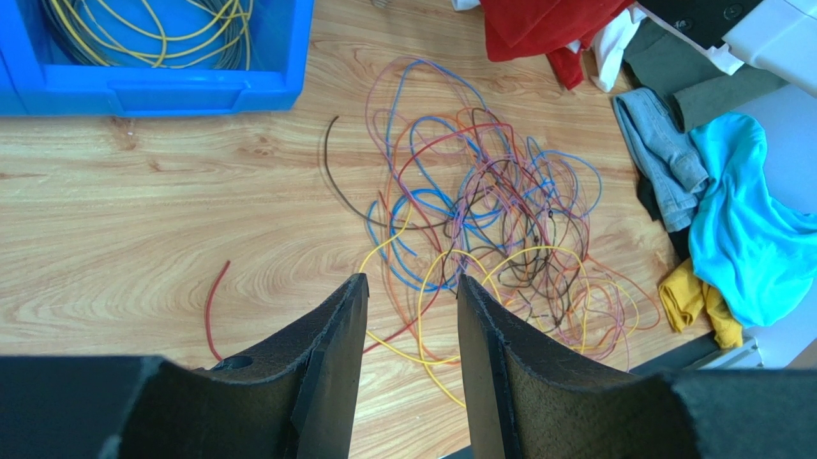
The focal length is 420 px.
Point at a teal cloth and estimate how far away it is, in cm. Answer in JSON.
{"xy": [753, 238], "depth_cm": 57.3}
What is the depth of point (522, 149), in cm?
48.7
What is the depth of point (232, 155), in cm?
31.1
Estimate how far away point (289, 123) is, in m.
0.342
